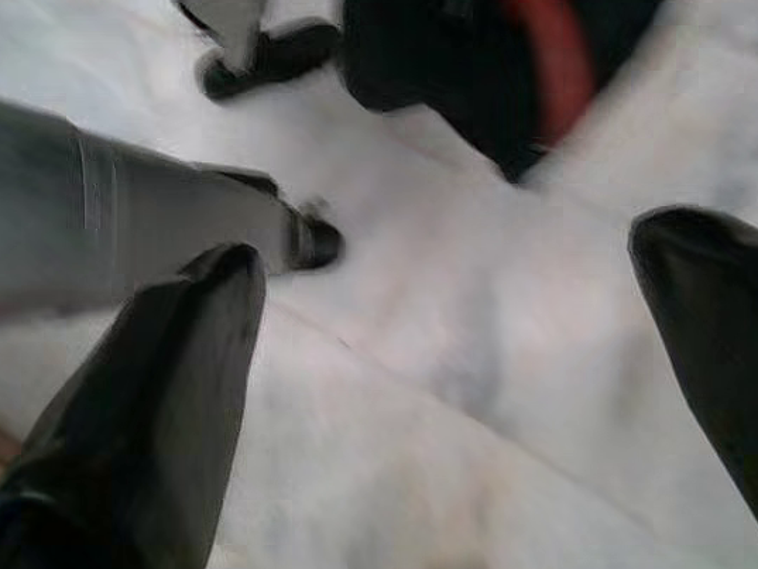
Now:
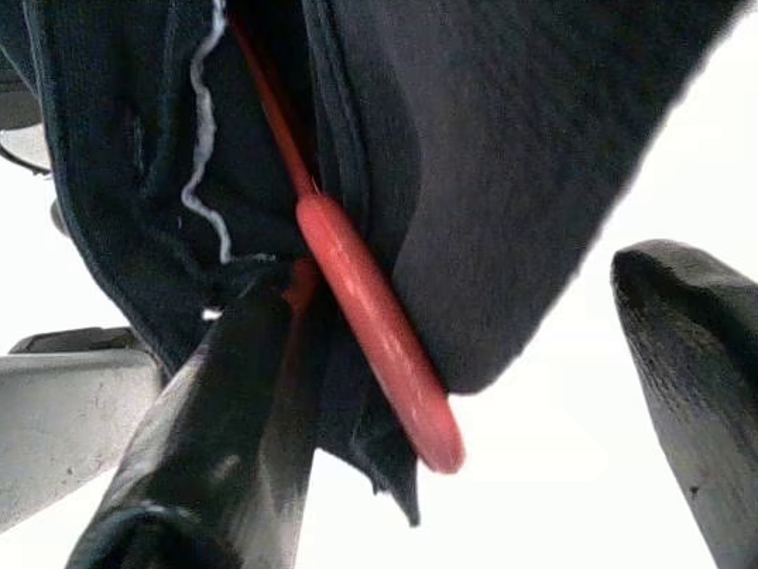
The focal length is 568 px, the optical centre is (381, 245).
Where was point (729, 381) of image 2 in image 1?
on the gripper
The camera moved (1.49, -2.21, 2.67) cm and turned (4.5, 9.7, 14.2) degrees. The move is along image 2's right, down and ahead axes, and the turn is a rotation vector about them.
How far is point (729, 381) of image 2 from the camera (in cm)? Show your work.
Match in image 1: it moves with the camera, so can't triangulate
Estimated depth ≈ 6.5 cm
